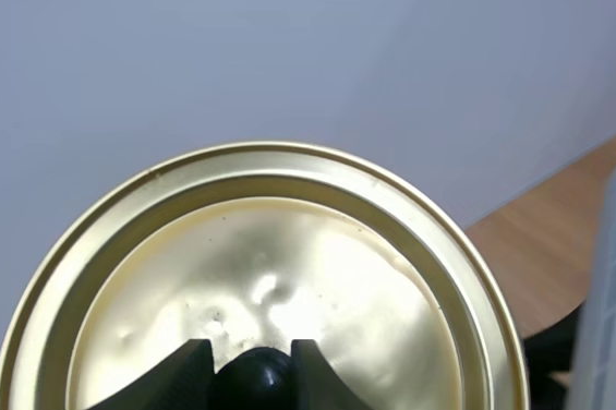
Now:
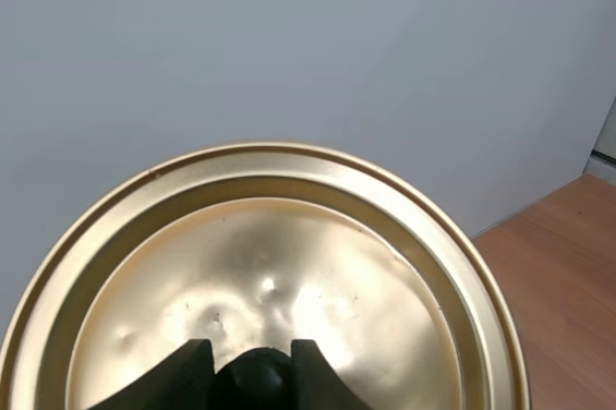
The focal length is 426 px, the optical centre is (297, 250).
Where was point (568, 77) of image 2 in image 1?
out of view
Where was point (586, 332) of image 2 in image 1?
out of view
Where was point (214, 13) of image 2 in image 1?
out of view
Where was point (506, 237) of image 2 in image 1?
[576, 178]
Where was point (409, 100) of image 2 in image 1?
[468, 19]
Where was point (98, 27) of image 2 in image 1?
out of view
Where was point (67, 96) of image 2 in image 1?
[86, 30]
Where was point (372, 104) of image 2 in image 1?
[425, 25]
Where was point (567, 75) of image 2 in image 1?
out of view
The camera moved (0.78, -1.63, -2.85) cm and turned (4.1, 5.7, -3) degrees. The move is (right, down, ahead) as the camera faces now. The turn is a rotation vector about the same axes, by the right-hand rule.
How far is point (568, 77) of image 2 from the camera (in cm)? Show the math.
In image 1: out of view, so can't triangulate
Depth by eye ≈ 50.7 cm
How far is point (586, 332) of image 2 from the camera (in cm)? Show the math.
In image 1: out of view, so can't triangulate
Depth by eye ≈ 50.3 cm
